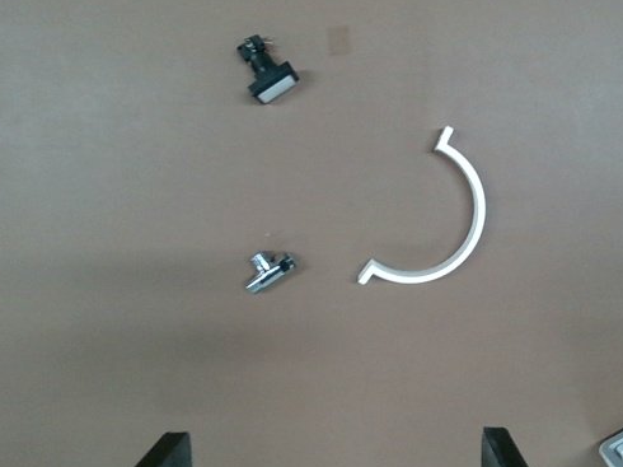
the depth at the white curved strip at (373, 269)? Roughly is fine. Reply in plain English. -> From the viewpoint of this photo, the white curved strip at (373, 269) is 55 centimetres away.
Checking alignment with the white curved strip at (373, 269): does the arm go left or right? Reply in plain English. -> For alignment with the white curved strip at (373, 269), the direction of travel is right.
